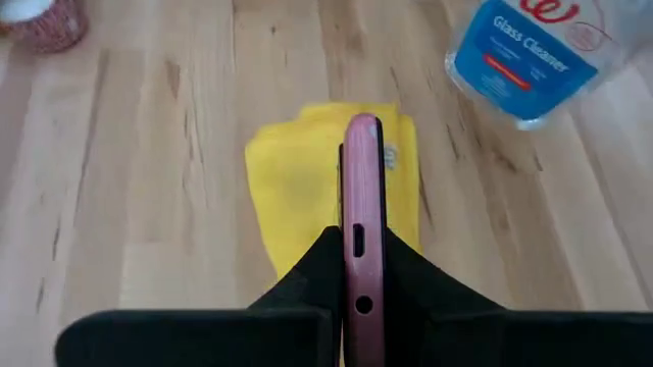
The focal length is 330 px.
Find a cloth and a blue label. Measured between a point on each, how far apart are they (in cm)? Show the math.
Cloth: at (291, 152), depth ≈ 25.6 cm
Blue label: at (517, 65), depth ≈ 24.7 cm
Gap across the image ≈ 18.3 cm
Depth gap = 25.6 − 24.7 = 0.9 cm
Straight-line distance = √(gap across the image² + depth gap²) = √(18.3² + 0.9²) = 18.3 cm
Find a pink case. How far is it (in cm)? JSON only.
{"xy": [361, 159], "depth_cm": 8.8}
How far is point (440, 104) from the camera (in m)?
0.31
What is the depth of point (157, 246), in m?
0.26
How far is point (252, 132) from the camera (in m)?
0.29
